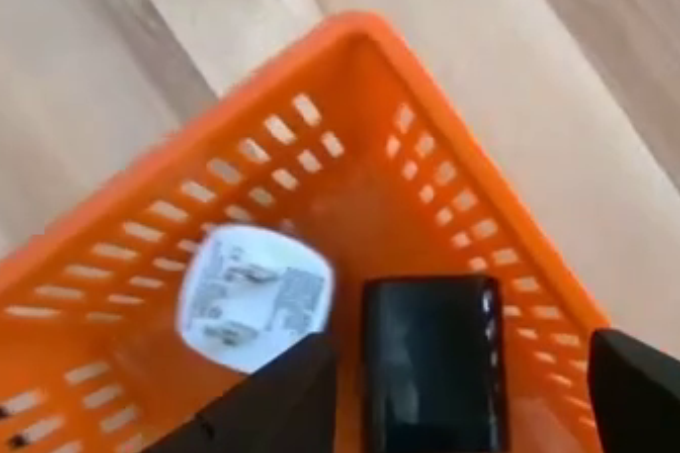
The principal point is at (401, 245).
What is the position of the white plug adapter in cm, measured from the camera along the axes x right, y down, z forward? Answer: (-3.4, 0.7, 14.0)
